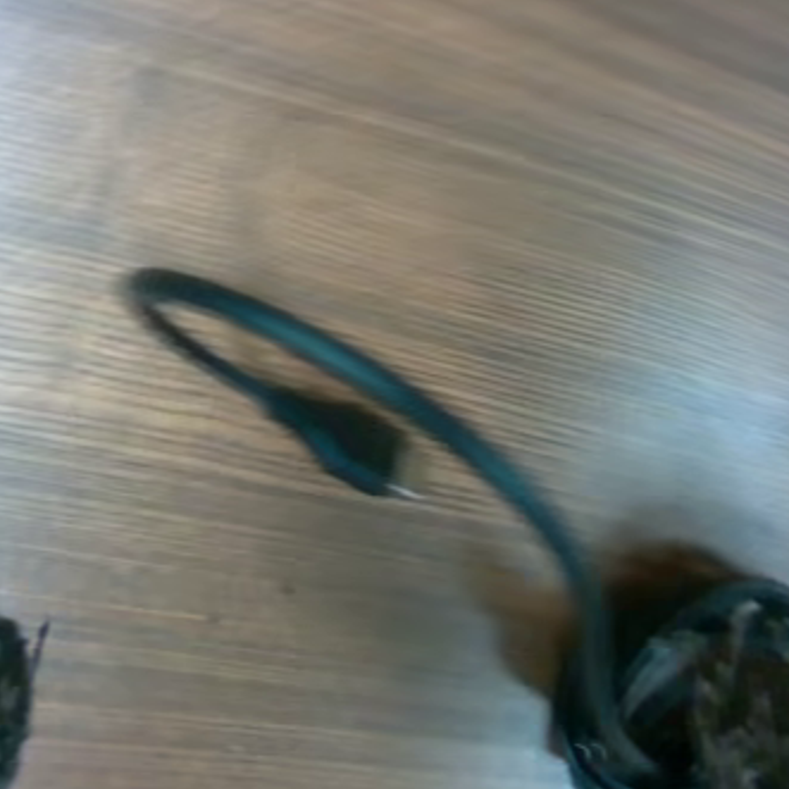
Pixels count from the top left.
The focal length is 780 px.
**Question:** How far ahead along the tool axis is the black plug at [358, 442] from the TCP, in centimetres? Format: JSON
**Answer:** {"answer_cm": 13.0}

